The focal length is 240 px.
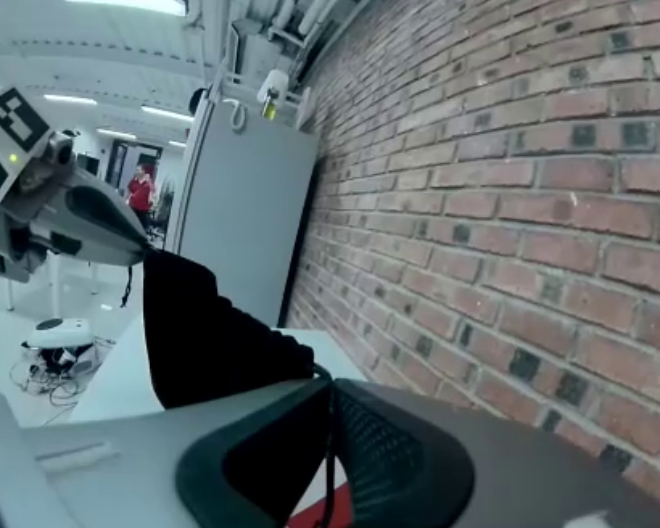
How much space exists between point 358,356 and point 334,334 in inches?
6.29

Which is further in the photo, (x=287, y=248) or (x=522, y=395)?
(x=287, y=248)

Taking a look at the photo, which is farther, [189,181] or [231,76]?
[231,76]

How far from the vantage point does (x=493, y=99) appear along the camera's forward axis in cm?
36.9

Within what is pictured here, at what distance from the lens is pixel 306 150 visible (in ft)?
3.357

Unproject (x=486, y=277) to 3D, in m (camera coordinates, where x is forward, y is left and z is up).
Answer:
(0.366, -0.264, -0.024)

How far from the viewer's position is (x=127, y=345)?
1.476 ft

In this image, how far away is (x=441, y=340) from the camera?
42.7 cm

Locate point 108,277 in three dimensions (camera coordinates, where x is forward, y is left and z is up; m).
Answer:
(2.343, 2.659, -0.170)

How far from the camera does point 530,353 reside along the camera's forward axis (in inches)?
11.03

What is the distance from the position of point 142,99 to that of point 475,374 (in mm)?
5584

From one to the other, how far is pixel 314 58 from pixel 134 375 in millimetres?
2564

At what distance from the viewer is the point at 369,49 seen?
88.1 centimetres

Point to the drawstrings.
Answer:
[330, 483]

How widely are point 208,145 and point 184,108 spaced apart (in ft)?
12.903

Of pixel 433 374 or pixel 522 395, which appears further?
pixel 433 374

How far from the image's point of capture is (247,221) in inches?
39.02

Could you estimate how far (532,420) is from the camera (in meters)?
0.250
